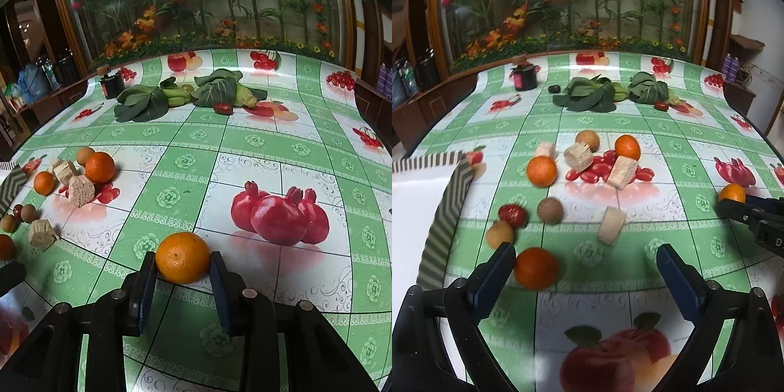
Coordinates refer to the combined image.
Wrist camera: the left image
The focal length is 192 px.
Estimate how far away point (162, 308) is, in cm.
11.4
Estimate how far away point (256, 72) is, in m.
0.318
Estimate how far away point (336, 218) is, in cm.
12.6
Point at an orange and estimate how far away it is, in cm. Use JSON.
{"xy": [183, 257], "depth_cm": 10.3}
